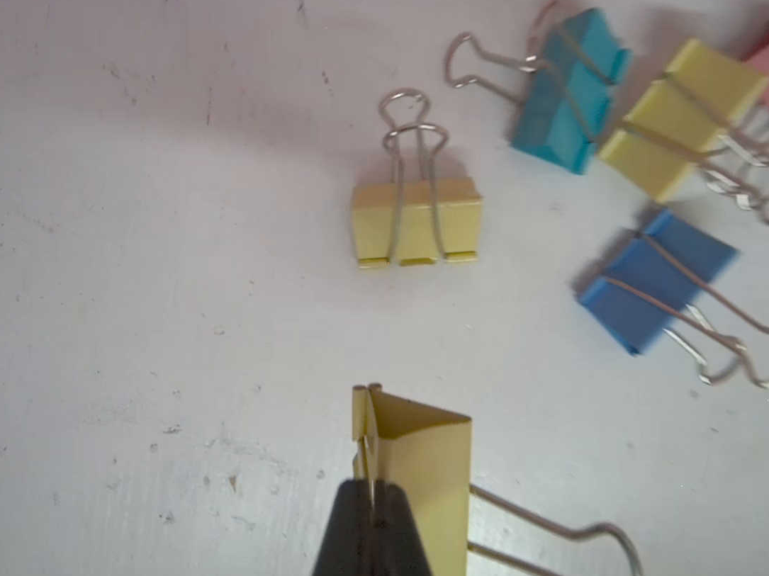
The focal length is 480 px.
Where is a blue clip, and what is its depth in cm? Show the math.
Position in the image: (582, 66)
Edge pixels: (536, 70), (611, 101)
Span in the image = √((611 − 536)² + (101 − 70)²) = 81 px
Actual span ≈ 3.3 cm
Depth = focal length × actual span ÷ span in the image = 480 × 3.3 ÷ 81 = 19.6 cm
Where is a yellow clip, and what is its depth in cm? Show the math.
Position in the image: (709, 86)
Edge pixels: (649, 87), (717, 143)
Span in the image = √((717 − 649)² + (143 − 87)²) = 88 px
Actual span ≈ 3.2 cm
Depth = focal length × actual span ÷ span in the image = 480 × 3.2 ÷ 88 = 17.5 cm
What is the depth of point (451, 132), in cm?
20.5
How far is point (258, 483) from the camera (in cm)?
21.4
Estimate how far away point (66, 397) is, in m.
0.22
